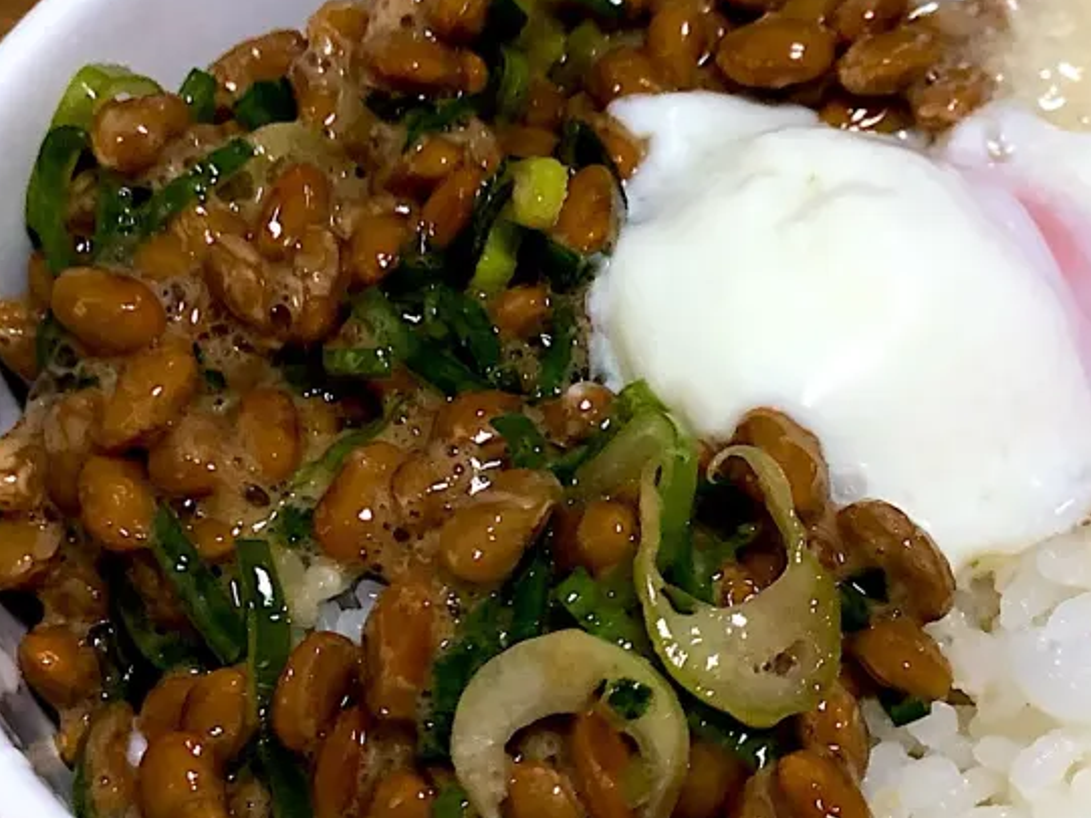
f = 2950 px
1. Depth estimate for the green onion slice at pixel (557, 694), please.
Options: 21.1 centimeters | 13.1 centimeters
21.1 centimeters
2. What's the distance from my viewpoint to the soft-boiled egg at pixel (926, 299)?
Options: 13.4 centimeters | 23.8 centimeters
23.8 centimeters
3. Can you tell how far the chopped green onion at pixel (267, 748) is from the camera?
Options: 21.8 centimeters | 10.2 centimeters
21.8 centimeters
